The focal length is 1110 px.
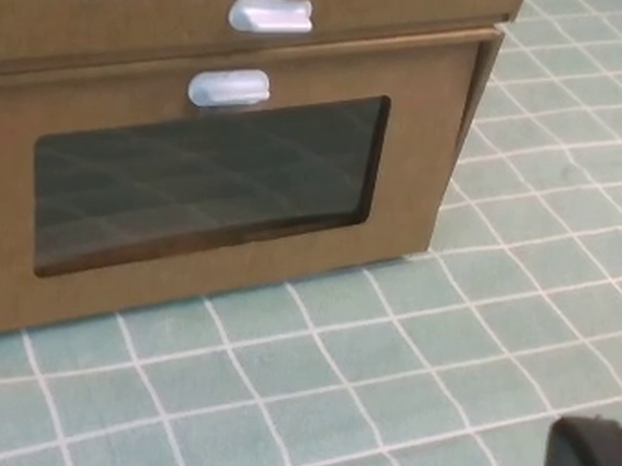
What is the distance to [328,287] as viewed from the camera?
58.7 centimetres

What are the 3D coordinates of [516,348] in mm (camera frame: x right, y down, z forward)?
(105, 59, 580)

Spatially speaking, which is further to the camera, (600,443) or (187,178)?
(187,178)

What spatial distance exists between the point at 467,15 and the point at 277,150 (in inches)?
4.19

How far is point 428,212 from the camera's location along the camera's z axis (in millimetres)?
602

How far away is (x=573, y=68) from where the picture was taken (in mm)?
816

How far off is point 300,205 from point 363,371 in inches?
3.49

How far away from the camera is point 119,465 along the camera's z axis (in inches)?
18.66

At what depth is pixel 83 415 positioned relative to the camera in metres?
0.489

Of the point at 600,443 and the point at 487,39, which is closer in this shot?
the point at 600,443

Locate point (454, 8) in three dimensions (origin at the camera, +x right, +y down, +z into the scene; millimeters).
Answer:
(64, -102, 515)

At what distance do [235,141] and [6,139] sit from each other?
111 millimetres

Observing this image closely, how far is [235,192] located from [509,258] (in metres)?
0.182

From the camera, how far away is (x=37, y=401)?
49.0 centimetres

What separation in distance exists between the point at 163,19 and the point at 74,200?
0.313 ft

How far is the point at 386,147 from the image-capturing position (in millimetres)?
557

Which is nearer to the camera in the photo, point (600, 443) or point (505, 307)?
point (600, 443)

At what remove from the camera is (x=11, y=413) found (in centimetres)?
48.2

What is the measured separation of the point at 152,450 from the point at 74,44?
0.179 meters

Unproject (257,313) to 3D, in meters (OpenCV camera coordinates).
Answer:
(-0.027, 0.041, 0.561)

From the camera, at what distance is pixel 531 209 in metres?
0.675
